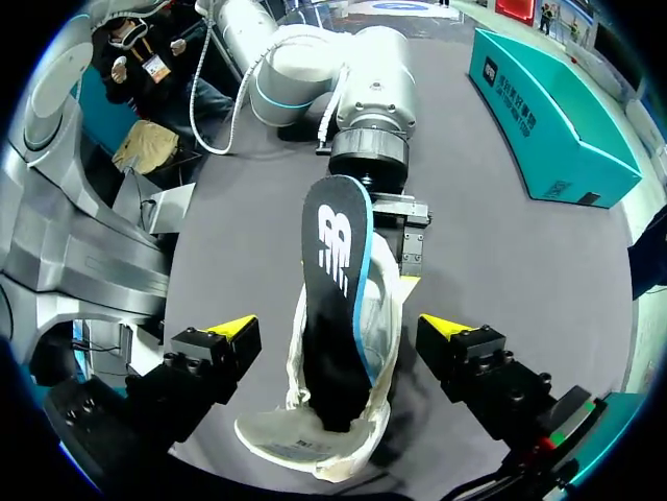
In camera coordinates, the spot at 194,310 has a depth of 29.2 cm.
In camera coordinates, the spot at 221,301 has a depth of 28.7 cm.
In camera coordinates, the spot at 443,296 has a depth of 23.3 cm.
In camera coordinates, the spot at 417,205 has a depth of 20.6 cm.
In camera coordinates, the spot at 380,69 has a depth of 19.6 cm.
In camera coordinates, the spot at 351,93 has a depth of 20.7 cm.
